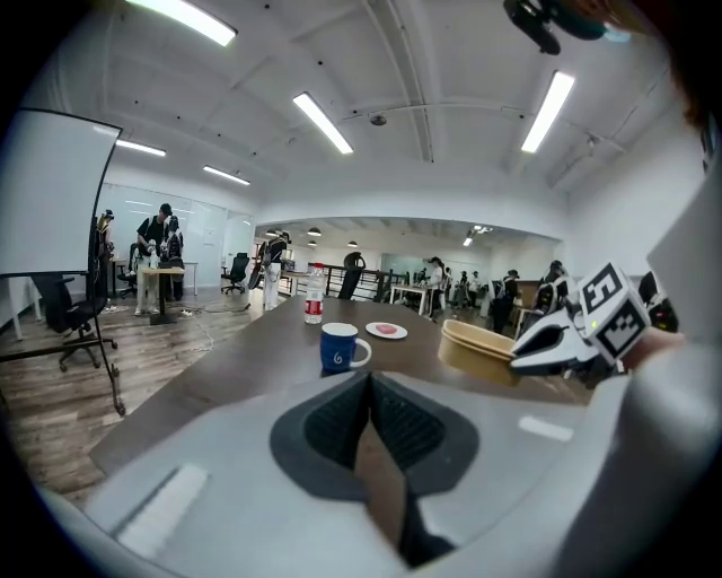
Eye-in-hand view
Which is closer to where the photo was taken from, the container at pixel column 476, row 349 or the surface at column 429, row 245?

The container at pixel column 476, row 349.

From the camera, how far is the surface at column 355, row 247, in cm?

508 centimetres.

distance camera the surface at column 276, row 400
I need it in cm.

7 centimetres.

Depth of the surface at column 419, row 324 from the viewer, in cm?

80 centimetres.

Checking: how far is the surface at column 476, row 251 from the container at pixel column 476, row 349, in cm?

553 centimetres.

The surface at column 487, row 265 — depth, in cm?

446 centimetres.

